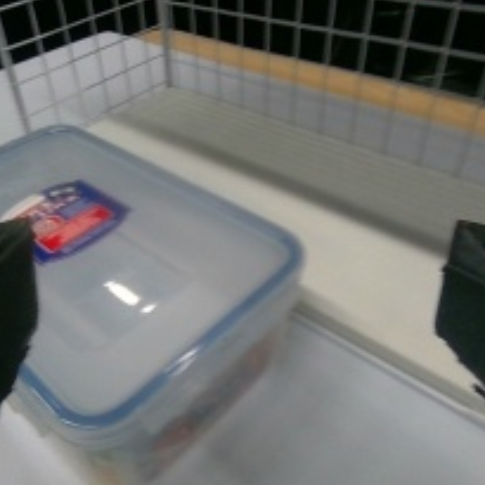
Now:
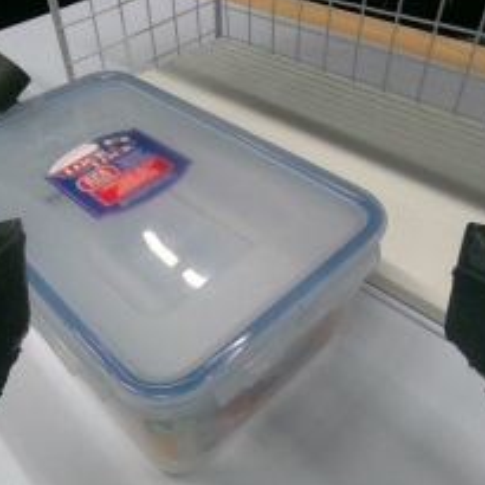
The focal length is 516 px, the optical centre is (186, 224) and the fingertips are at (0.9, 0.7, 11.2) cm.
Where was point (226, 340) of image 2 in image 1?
[157, 371]
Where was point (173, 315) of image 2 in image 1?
[109, 351]
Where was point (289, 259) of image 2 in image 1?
[218, 294]
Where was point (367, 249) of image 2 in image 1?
[288, 282]
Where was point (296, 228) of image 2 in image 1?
[226, 264]
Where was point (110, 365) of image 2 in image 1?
[47, 402]
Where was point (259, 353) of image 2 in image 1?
[187, 381]
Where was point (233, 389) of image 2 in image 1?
[163, 417]
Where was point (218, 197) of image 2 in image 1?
[160, 237]
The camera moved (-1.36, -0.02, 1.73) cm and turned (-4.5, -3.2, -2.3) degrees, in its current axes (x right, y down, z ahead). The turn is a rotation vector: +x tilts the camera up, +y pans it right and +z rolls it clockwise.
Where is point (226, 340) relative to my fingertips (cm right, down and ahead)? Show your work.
Match in image 1: (157, 371)
Lens distortion: small
Corrected for the turn = (157, 371) rotated by (4.5, 3.2, 2.3) degrees = (181, 327)
Parallax in x = 181 − 226 = -45 px
Pixels from centre = 181 − 186 = -5 px
Depth = (focal length × move right − pixels from centre × move ahead) / parallax = (516 × (-1.36) − (-5) × 1.73) / (-45) = (-701.76 − (-8.65)) / (-45) = -693.11 / (-45) = 15.4 cm
Right of the camera = (x − centre x) × depth / focal length = (226 − 186) × 15.4 / 516 = 1.2 cm
Down from the camera = (y − centre y) × depth / focal length = (340 − 224) × 15.4 / 516 = 3.5 cm
From the fingertips = (right, down, depth) − fingertips = (1.2, 3.5, 15.4) − (0.9, 0.7, 11.2) = (0.3, 2.8, 4.2) cm
Would closing now pinch that exact spot? no
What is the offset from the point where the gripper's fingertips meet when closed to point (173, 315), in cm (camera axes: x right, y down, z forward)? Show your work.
Match in image 1: (109, 351)
Lens distortion: small
Corrected for the turn = (109, 351) rotated by (4.5, 3.2, 2.3) degrees = (135, 306)
Parallax in x = 135 − 173 = -38 px
Pixels from centre = 135 − 186 = -51 px
Depth = (focal length × move right − pixels from centre × move ahead) / parallax = (516 × (-1.36) − (-51) × 1.73) / (-38) = (-701.76 − (-88.23)) / (-38) = -613.53 / (-38) = 16.1 cm
Right of the camera = (x − centre x) × depth / focal length = (173 − 186) × 16.1 / 516 = -0.4 cm
Down from the camera = (y − centre y) × depth / focal length = (315 − 224) × 16.1 / 516 = 2.8 cm
From the fingertips = (right, down, depth) − fingertips = (-0.4, 2.8, 16.1) − (0.9, 0.7, 11.2) = (-1.3, 2.1, 4.9) cm
Would closing now pinch that exact spot? no
